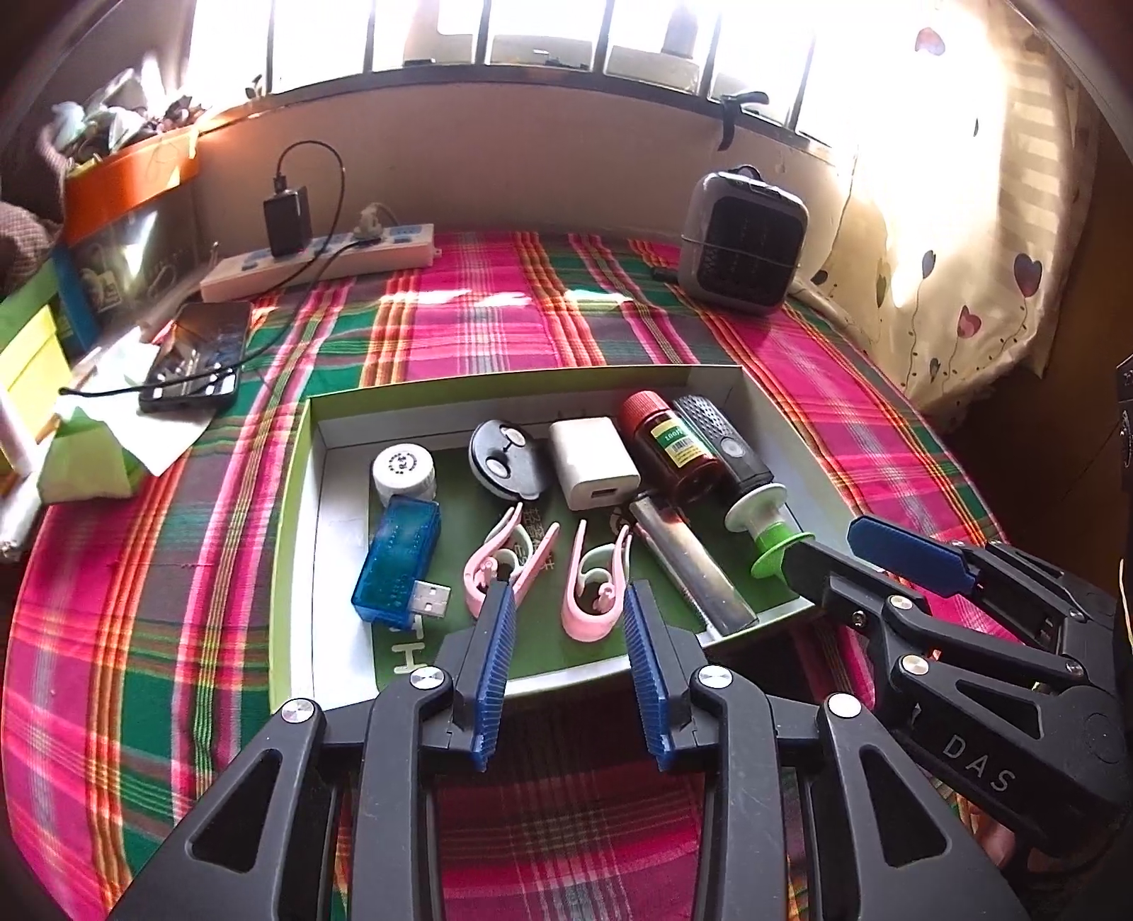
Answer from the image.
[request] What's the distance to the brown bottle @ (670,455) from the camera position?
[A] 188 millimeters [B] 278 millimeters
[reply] A
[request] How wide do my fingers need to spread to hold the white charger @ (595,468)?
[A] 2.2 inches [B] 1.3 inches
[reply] B
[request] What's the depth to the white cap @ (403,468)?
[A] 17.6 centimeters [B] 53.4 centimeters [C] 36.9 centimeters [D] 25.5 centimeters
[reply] A
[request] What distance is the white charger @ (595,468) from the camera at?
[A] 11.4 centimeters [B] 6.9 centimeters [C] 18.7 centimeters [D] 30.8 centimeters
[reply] C
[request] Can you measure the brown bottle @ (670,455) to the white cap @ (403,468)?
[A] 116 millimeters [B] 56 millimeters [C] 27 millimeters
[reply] A
